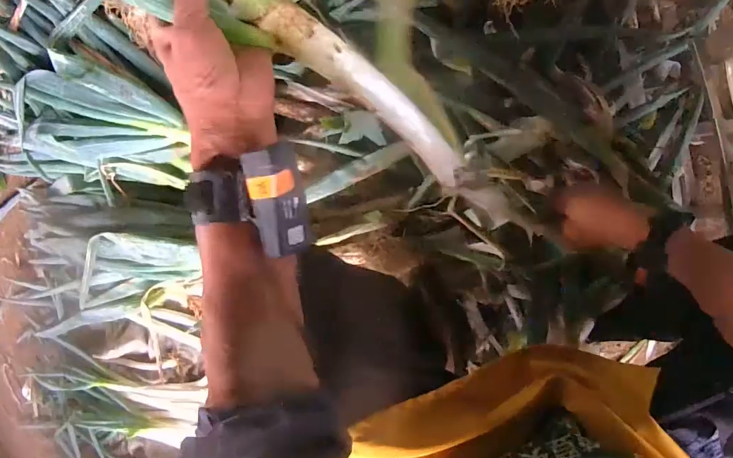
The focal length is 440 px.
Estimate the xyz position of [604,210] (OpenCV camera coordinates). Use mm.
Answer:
(257, -19, 421)

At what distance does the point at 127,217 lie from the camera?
2.391 ft

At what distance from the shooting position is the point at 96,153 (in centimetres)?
64.7

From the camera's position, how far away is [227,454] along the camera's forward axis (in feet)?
0.789

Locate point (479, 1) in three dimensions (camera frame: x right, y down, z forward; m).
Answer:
(0.185, -0.373, 0.630)

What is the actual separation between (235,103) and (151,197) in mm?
538

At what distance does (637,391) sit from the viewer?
1.141 feet

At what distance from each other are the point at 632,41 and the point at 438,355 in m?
0.717

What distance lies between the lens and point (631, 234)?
38.8 centimetres

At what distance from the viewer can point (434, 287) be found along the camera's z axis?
710mm

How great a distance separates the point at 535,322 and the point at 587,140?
30.9 centimetres

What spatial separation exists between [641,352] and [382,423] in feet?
2.114

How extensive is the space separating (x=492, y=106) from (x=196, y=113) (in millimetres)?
495

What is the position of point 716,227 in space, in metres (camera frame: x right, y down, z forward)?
(0.721, 0.001, 0.684)

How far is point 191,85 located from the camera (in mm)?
258

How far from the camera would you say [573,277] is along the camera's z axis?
2.018ft

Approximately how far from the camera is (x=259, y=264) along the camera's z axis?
294 mm
